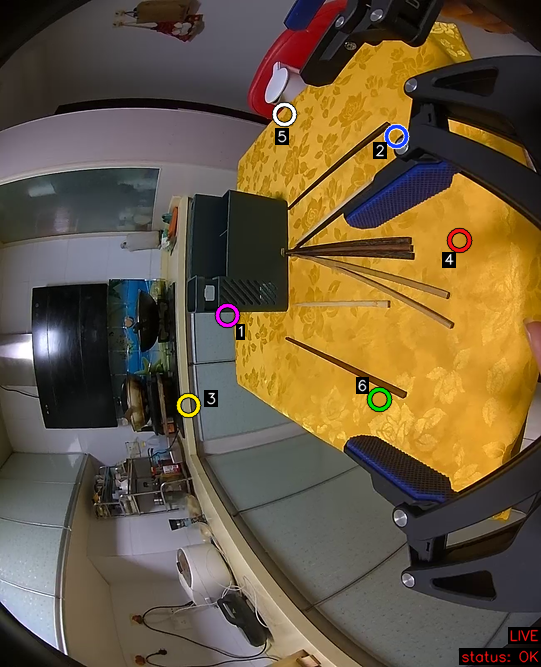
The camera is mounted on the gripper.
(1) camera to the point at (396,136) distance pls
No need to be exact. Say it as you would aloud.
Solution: twenty-one centimetres
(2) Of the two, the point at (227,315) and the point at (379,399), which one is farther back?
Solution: the point at (227,315)
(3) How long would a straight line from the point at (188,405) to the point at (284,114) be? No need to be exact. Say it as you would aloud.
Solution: one hundred eleven centimetres
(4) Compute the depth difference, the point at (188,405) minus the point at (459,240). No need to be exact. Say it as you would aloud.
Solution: eighty-eight centimetres
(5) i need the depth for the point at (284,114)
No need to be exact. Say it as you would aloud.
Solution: forty-one centimetres
